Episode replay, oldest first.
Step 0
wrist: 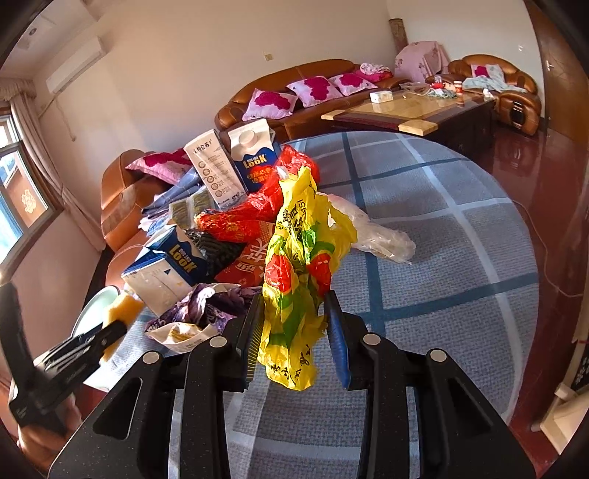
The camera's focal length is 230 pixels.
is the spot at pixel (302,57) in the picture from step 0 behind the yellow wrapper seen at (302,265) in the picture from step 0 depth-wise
yes

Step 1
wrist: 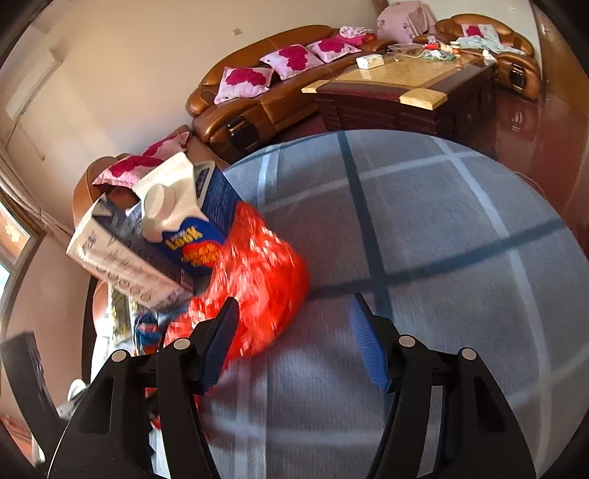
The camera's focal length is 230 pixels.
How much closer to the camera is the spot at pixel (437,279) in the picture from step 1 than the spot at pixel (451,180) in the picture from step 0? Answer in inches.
4.0 inches

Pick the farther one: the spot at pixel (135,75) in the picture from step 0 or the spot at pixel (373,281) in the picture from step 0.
the spot at pixel (135,75) in the picture from step 0

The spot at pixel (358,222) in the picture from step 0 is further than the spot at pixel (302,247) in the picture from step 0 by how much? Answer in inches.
about 2.8 inches

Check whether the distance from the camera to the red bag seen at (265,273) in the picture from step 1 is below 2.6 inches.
no

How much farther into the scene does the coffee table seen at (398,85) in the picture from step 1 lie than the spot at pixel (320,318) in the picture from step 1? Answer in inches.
about 21.6 inches

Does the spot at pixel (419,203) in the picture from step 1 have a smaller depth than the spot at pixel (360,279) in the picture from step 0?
yes

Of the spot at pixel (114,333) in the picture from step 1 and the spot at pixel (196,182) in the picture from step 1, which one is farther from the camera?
the spot at pixel (114,333) in the picture from step 1

